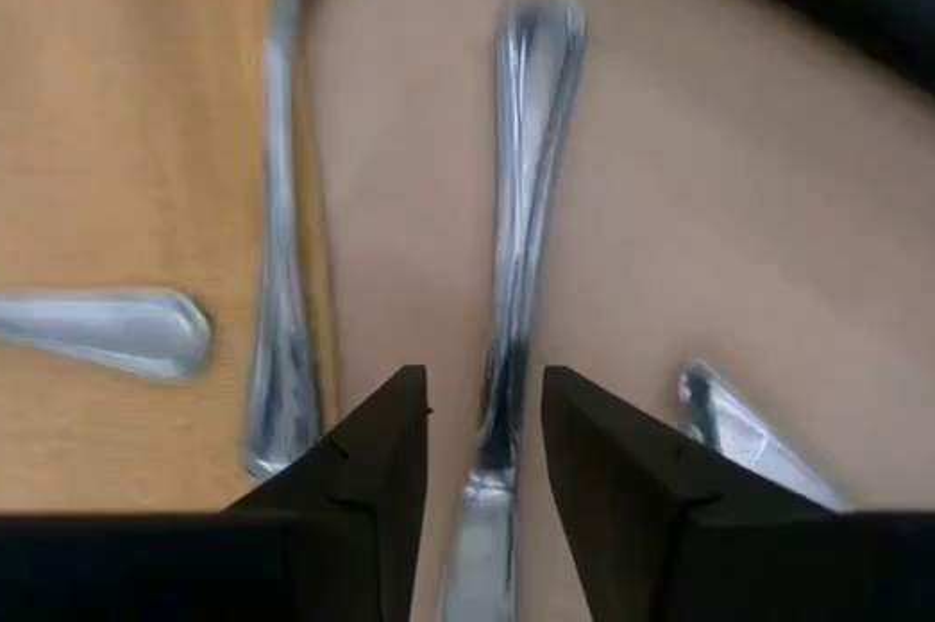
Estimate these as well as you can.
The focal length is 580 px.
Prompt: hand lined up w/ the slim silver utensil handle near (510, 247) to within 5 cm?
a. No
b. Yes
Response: b. Yes

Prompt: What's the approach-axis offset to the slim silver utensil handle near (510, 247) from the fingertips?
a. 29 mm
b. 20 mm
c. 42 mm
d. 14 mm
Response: c. 42 mm

